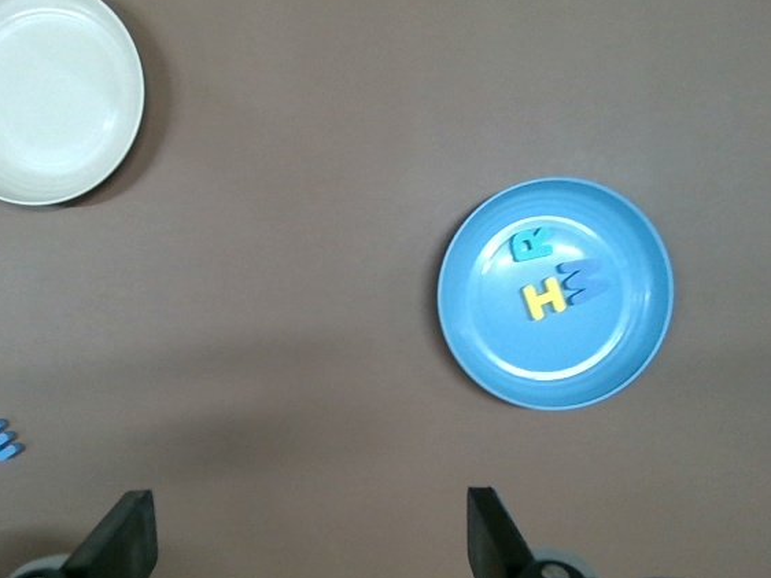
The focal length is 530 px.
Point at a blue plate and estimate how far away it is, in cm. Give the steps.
Position in the image: (556, 279)
Edge pixels: (438, 294), (672, 294)
Size in pixels = 672 - 438 = 234 px
True size ~ 19.8 cm
Depth = focal length * true size / size in pixels = 530 * 19.8 / 234 = 44.8 cm
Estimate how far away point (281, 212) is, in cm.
48.3
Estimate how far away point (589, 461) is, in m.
0.48
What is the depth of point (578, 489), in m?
0.48
